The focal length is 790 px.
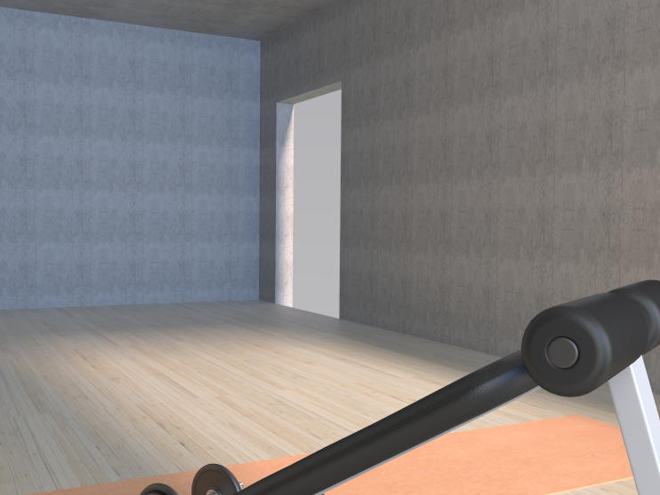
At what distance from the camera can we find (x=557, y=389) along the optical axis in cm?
69

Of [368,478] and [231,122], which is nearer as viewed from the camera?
[368,478]

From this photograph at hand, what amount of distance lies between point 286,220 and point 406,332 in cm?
267

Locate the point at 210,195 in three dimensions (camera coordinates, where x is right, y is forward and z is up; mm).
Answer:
(-1240, 8265, 540)

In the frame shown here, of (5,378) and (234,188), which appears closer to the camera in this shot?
(5,378)

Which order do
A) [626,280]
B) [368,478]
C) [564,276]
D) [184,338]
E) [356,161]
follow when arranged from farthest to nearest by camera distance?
[356,161] > [184,338] > [564,276] > [626,280] > [368,478]

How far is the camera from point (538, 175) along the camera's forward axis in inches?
180

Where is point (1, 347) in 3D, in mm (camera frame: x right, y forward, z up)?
(-2128, 5184, -648)

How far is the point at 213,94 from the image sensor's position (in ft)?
27.1

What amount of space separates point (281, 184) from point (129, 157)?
59.8 inches

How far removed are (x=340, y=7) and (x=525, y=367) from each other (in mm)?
6479

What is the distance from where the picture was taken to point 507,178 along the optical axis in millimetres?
4819

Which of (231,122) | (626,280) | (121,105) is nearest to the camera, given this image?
(626,280)

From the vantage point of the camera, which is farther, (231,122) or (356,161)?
(231,122)

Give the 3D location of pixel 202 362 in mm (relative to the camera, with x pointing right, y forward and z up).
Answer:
(-747, 4654, -676)

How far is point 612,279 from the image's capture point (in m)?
4.06

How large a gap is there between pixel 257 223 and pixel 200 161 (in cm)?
91

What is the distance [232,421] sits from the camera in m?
3.26

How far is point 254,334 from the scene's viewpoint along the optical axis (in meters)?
5.82

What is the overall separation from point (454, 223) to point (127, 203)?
3.84 metres

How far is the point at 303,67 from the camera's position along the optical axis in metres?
7.48

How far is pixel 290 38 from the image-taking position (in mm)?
7757

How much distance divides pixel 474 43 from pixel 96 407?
128 inches
